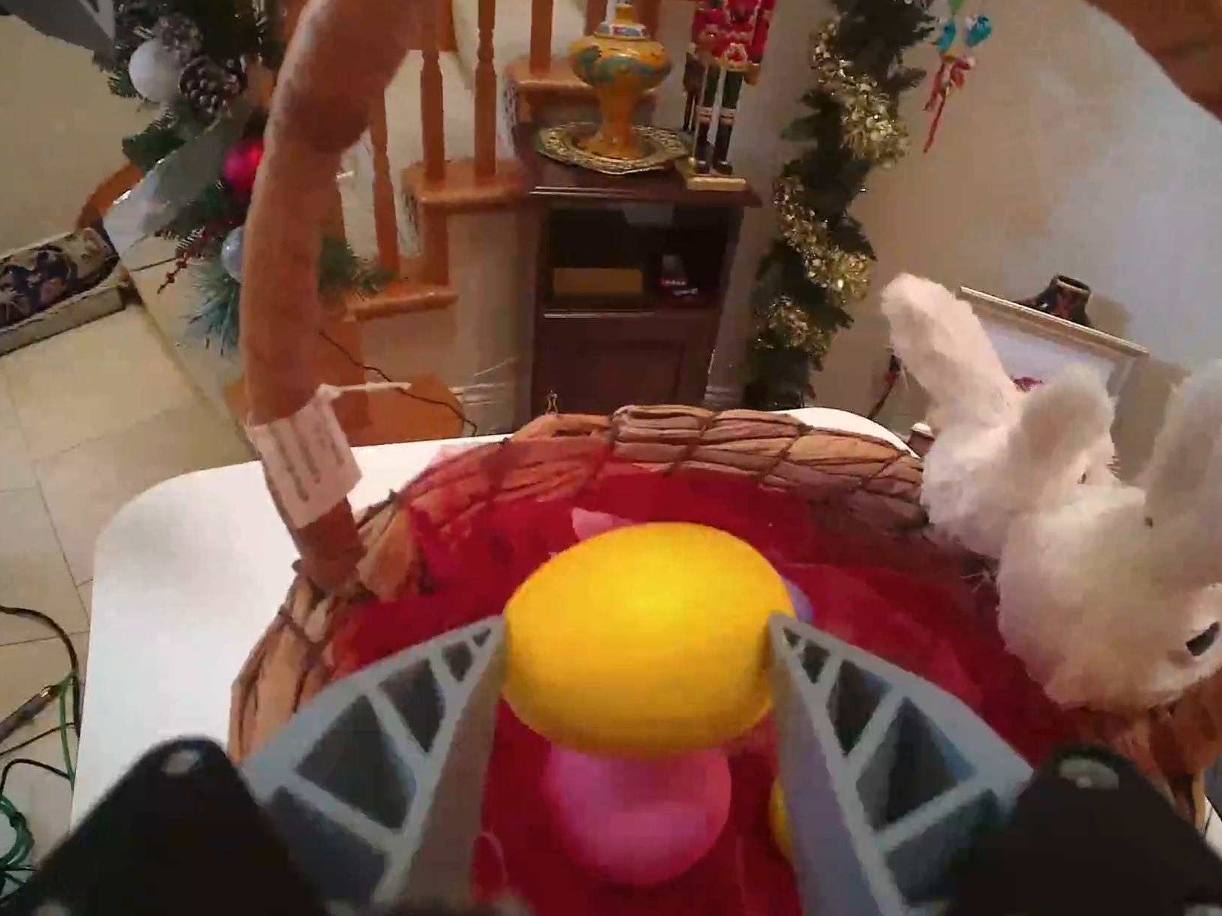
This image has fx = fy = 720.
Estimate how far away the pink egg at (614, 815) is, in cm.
14.4
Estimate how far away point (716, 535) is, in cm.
13.6
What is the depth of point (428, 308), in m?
1.350
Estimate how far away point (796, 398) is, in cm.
135.3
